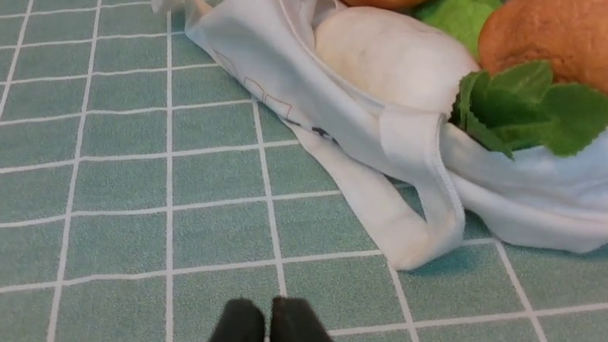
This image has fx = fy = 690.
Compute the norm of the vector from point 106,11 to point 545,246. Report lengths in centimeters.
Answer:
Straight line: 30.7cm.
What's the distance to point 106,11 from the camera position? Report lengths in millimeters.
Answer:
447mm or so.
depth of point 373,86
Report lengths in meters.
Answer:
The depth is 0.313m.
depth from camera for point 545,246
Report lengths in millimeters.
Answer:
297mm or so.
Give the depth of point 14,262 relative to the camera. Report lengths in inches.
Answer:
11.6in or so.
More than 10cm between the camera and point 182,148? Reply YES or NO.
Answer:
YES.
